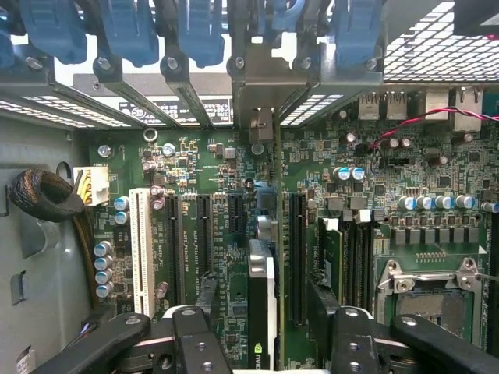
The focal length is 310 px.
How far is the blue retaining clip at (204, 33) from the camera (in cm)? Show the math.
Real size ≈ 1.1 cm
Opposite edges: (178, 34), (221, 33)
Apparent size = √((221 − 178)² + (34 − 33)²) = 43 px
Distance = focal length × real size / apparent size = 310 × 1.1 / 43 = 7.9 cm
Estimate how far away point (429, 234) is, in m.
0.206
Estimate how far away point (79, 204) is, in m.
0.161
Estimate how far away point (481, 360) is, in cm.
7.7
